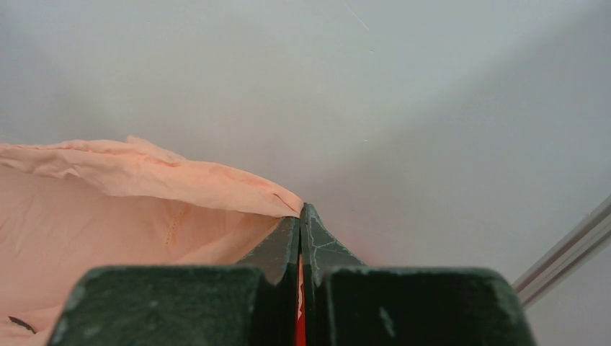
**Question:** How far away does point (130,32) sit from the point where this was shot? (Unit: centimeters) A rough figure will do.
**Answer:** roughly 38 cm

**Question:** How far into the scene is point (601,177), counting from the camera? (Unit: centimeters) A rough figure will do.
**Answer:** roughly 41 cm

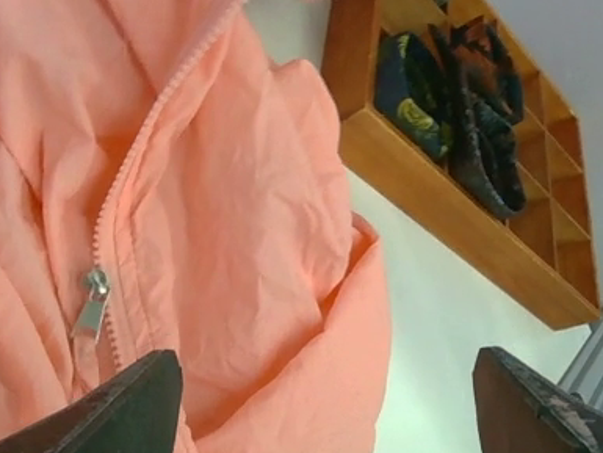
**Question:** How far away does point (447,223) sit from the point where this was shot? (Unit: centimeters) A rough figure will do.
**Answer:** roughly 52 cm

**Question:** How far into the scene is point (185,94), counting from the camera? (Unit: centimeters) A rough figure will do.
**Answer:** roughly 26 cm

